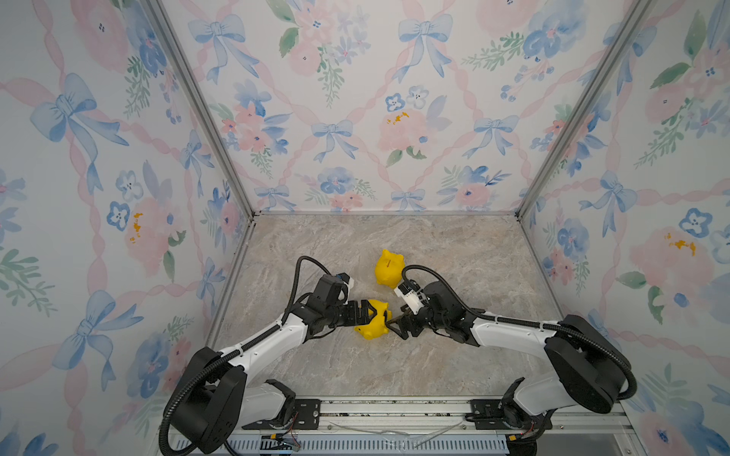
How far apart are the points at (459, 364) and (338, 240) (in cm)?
61.8
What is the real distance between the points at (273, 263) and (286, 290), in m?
0.132
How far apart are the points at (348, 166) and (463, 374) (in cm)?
81.0
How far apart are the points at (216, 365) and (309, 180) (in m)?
0.842
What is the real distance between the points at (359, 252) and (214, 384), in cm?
70.0
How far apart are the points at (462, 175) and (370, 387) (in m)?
0.838
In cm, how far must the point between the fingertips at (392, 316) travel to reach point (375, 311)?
6.9
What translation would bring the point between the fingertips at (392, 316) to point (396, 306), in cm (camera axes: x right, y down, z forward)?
2.2, -1.0, 10.0
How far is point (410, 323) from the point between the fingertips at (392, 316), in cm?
10.8
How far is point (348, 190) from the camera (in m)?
1.184
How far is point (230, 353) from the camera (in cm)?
45.3
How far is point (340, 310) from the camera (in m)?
0.744
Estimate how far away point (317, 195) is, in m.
1.203
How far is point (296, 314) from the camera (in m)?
0.614
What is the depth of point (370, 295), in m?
0.988
